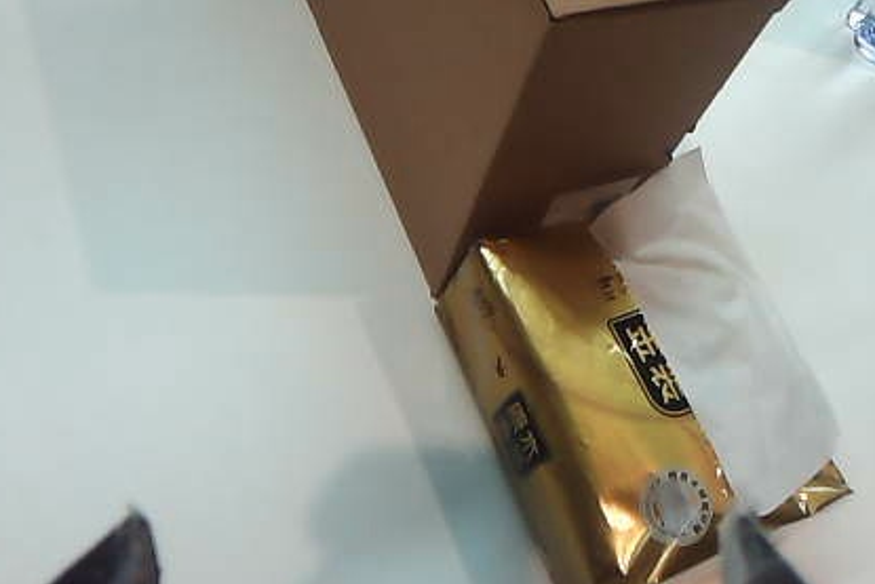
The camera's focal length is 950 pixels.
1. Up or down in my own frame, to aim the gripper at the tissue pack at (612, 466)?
Down
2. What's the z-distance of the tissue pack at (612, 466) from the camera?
12.6 in
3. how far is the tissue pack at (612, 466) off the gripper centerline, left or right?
Right: 1.4 in
